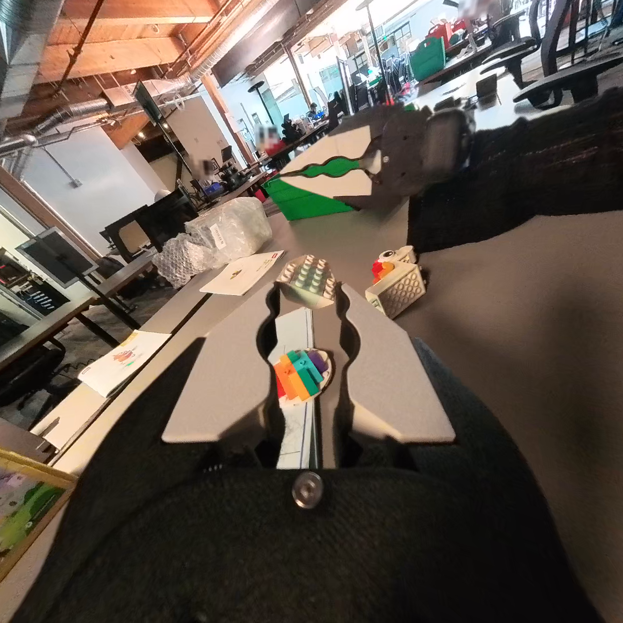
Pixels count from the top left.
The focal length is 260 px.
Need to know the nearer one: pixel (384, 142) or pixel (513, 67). Pixel (384, 142)
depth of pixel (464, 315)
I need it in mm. 212 mm
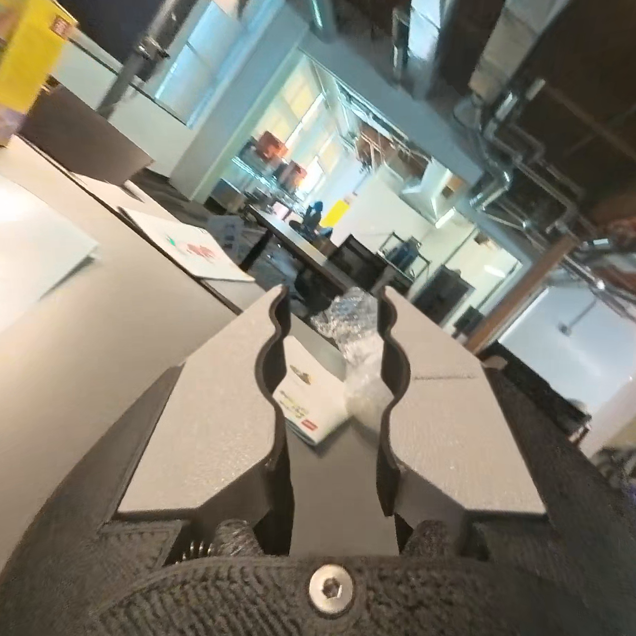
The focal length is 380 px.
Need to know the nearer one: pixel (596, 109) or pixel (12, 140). Pixel (12, 140)
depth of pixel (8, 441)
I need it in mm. 155 mm
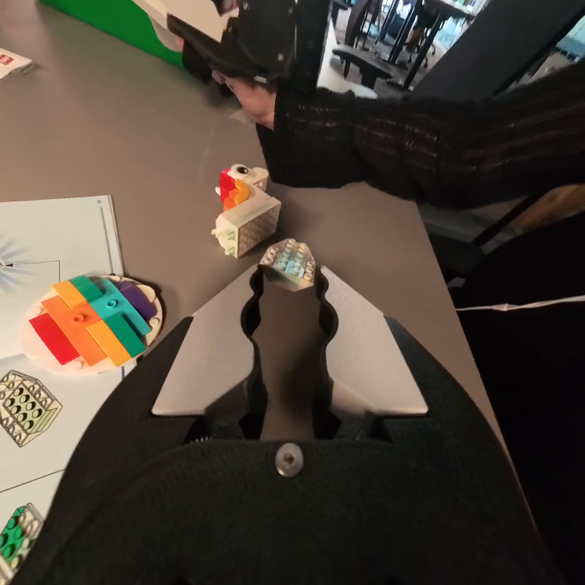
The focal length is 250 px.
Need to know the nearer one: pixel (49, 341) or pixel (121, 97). Pixel (49, 341)
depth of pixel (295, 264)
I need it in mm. 141 mm
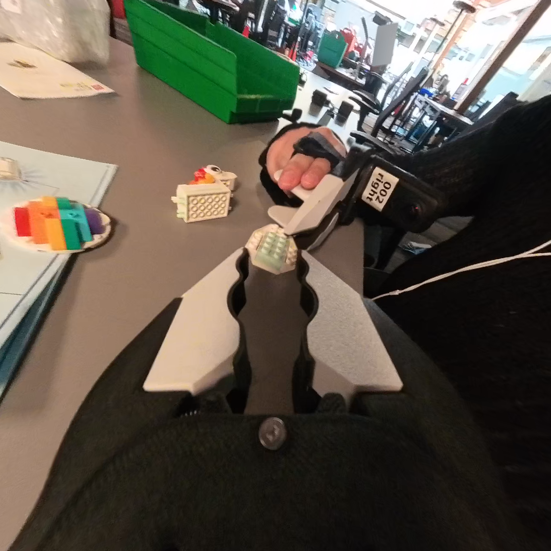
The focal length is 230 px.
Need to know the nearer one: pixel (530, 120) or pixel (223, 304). Pixel (223, 304)
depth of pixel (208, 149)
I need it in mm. 355 mm
